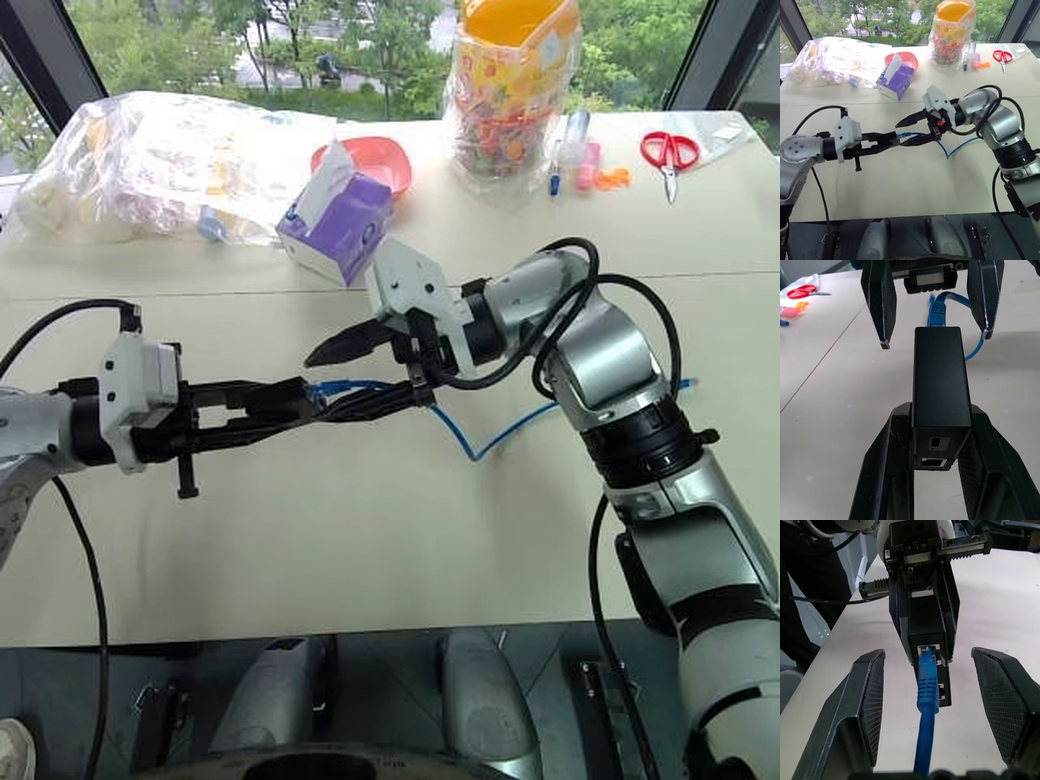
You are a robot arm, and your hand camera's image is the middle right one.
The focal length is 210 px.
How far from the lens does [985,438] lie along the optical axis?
0.223 feet

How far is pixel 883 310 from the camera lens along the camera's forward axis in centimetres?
11.8

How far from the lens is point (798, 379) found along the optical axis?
33.6 centimetres

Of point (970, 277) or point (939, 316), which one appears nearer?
point (939, 316)

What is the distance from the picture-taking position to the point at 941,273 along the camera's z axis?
14.1 centimetres

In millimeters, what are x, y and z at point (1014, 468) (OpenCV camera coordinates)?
(30, 23, 60)

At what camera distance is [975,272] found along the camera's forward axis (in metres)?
0.11

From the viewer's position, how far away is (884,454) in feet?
0.21

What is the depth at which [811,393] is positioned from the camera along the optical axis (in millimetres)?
304

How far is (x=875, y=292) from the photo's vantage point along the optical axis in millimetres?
118

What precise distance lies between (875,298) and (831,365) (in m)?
0.25

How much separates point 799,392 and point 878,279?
0.25m

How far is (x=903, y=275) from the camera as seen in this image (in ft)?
0.47

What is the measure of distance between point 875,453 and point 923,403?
22 mm

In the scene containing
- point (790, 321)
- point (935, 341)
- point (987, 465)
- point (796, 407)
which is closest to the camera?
point (987, 465)

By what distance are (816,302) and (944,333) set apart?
1.908 feet

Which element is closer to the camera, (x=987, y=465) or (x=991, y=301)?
(x=987, y=465)

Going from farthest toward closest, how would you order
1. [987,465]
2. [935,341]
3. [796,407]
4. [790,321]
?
[790,321], [796,407], [935,341], [987,465]

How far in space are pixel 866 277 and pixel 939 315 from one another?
0.05 meters

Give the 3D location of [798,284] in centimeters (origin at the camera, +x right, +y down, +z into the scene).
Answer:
(-36.9, -35.2, 70.2)

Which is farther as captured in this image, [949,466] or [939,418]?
[949,466]

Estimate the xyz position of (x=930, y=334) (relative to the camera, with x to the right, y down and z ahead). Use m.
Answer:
(0.008, -0.022, 0.086)

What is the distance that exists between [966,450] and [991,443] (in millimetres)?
12
